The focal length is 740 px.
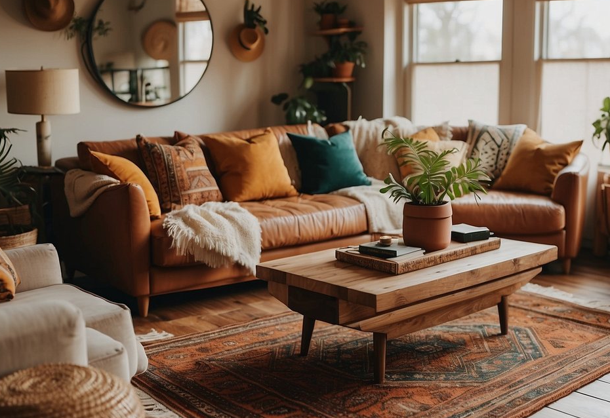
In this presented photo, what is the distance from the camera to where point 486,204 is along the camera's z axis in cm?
458

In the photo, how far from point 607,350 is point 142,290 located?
2.23 metres

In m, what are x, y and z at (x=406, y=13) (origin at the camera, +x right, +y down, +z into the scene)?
(0.83, -1.60, 6.06)

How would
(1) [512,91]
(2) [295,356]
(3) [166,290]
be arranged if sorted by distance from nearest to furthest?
(2) [295,356] < (3) [166,290] < (1) [512,91]

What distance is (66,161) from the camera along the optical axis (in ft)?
14.3

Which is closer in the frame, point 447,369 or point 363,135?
point 447,369

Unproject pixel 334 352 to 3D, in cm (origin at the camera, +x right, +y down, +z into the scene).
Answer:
(13, 62, 322)

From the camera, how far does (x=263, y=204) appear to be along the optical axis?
4.45m

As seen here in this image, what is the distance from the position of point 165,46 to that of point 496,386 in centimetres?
364

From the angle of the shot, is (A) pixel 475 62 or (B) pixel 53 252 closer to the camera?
(B) pixel 53 252

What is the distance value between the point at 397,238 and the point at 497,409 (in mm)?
1110

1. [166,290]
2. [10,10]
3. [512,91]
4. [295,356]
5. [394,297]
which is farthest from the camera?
[512,91]

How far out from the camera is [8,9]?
4.68 meters

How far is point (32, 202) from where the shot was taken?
432 centimetres

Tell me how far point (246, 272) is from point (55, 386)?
2.21 m

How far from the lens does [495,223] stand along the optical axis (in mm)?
4551

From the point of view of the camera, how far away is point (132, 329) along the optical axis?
8.25 ft

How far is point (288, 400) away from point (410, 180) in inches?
41.5

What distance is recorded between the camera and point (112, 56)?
5135mm

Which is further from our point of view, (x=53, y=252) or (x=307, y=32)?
(x=307, y=32)

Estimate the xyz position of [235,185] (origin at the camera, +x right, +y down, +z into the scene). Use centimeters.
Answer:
(-42, -14, 454)

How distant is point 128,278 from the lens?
379cm

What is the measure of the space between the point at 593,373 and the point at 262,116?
386 cm
